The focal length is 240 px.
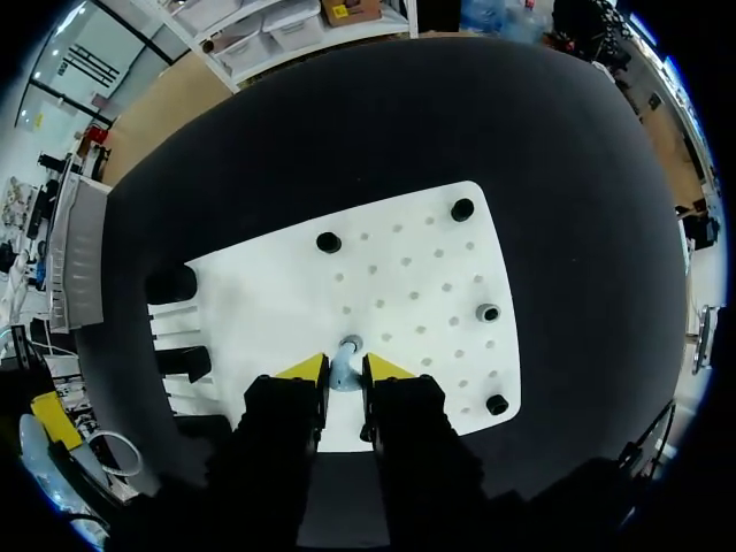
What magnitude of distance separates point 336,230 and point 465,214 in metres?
0.08

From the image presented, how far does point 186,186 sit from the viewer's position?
187 millimetres

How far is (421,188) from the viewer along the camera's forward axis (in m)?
0.14

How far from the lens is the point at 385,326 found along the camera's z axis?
0.14 m

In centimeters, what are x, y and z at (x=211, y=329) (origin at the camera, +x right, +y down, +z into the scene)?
(-10.7, 4.6, 15.7)

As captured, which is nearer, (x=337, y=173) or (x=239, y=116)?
(x=337, y=173)

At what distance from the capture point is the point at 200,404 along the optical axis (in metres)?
0.15

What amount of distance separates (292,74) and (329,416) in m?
0.29

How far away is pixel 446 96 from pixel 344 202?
0.12 metres

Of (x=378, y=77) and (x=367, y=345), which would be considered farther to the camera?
(x=378, y=77)

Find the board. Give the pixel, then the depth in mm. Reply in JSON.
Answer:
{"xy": [391, 276], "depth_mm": 137}

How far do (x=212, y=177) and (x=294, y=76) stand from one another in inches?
4.96

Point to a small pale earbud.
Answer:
[346, 357]

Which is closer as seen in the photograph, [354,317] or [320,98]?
[354,317]

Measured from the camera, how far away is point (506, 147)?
0.13 metres

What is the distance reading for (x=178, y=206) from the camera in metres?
0.19

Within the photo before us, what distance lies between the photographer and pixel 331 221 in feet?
0.48

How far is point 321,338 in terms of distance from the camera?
141 mm

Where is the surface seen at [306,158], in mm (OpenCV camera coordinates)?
(-34, -80, 162)
